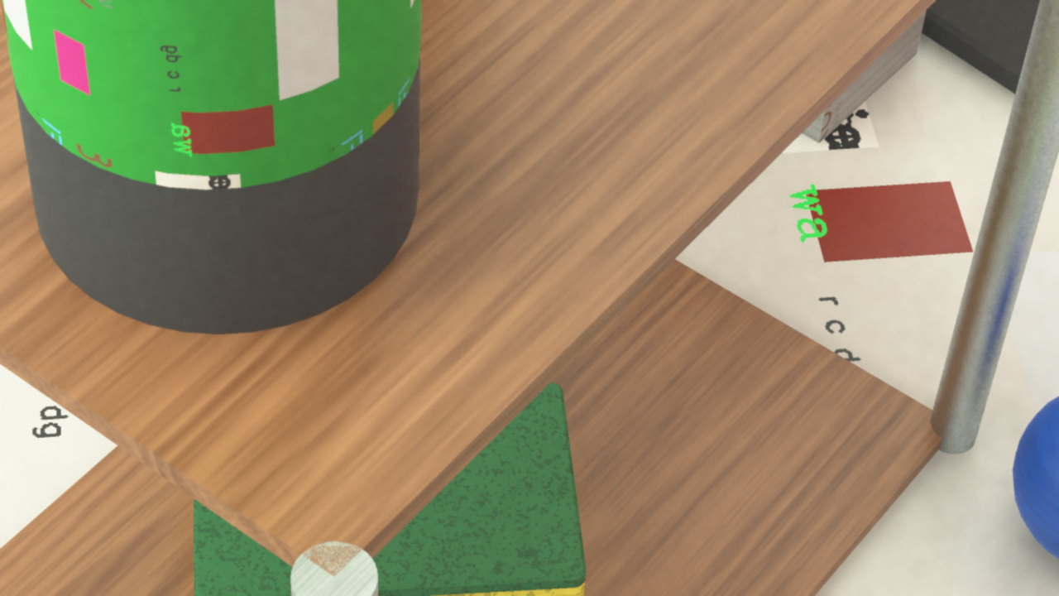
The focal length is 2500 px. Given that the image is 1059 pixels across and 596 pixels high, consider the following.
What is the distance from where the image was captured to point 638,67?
0.525 metres

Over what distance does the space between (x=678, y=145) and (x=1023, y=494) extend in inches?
10.27

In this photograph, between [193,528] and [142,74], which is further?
[193,528]

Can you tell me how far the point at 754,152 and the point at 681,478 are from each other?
10.25 inches

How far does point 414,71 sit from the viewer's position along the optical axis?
18.18 inches

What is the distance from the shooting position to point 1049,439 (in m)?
0.720

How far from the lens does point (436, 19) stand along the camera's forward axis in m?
0.532

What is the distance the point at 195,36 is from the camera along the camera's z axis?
1.358ft

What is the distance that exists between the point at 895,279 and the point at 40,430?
28.0 cm

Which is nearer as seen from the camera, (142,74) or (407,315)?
(142,74)

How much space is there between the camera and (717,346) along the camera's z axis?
791mm

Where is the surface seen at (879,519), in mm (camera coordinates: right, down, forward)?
(106, 67, 755)

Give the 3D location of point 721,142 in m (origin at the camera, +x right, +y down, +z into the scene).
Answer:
(0.039, -0.032, 0.511)

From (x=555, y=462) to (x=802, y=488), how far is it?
82mm

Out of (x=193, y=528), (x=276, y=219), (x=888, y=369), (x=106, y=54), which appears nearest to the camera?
(x=106, y=54)

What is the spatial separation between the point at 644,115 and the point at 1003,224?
0.212 meters

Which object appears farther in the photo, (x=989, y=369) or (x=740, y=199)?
(x=740, y=199)

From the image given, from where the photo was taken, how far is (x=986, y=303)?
2.364ft

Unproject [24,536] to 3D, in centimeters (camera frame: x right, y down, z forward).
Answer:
(-14.8, 7.0, 73.2)

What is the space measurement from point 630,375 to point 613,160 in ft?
0.920

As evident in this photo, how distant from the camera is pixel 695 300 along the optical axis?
31.61 inches

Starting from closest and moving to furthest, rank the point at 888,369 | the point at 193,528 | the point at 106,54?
the point at 106,54 → the point at 193,528 → the point at 888,369

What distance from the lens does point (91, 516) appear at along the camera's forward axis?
73.8 cm
